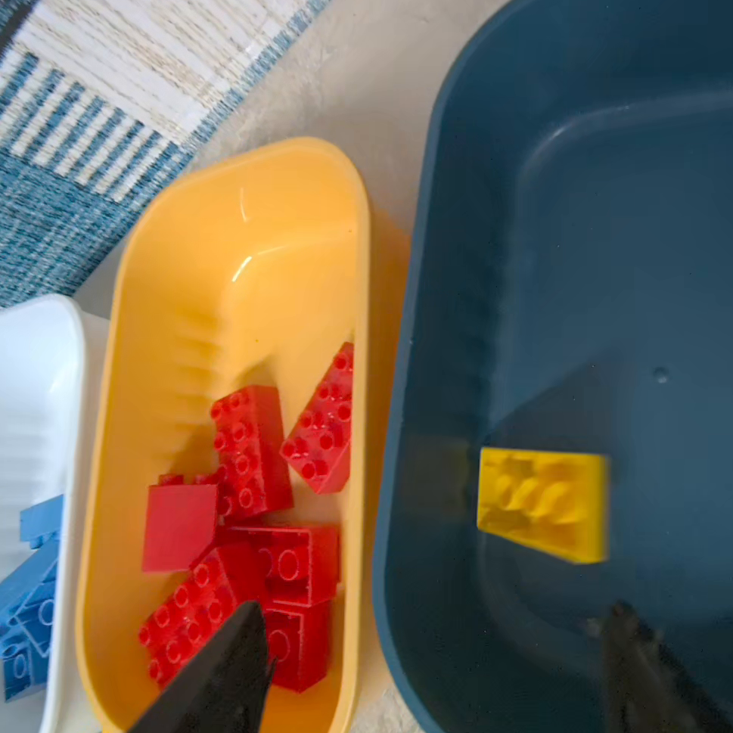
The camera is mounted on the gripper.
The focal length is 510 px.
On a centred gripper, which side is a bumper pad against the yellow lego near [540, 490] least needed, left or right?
left
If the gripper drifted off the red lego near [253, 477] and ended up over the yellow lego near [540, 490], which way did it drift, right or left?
right
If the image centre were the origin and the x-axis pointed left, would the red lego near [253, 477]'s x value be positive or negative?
positive
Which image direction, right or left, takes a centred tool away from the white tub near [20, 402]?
right
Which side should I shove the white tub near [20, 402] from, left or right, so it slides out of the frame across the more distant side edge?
left
